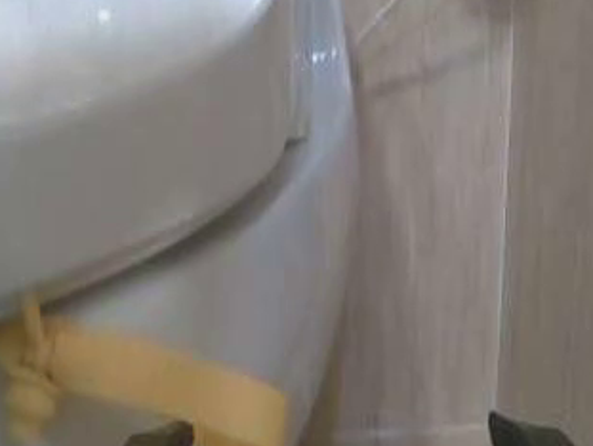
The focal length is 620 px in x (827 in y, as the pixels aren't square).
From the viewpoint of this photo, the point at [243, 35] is 0.289 m away.
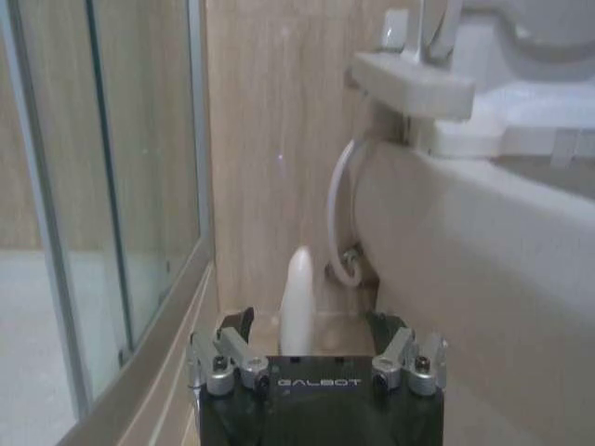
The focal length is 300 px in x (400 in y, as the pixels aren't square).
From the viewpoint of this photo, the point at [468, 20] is 0.416 m away.
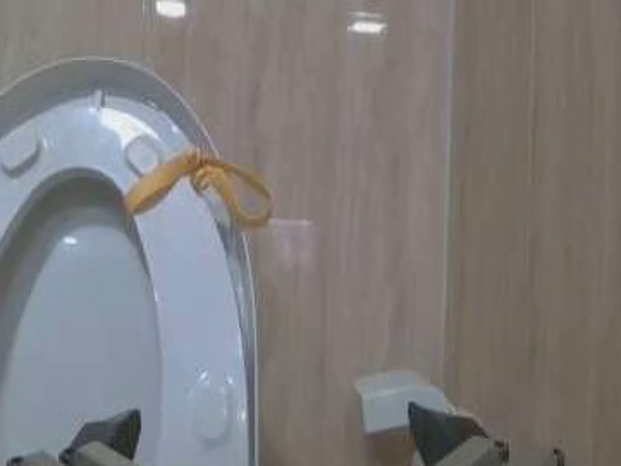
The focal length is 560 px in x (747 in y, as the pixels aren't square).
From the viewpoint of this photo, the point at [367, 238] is 0.690 m away.
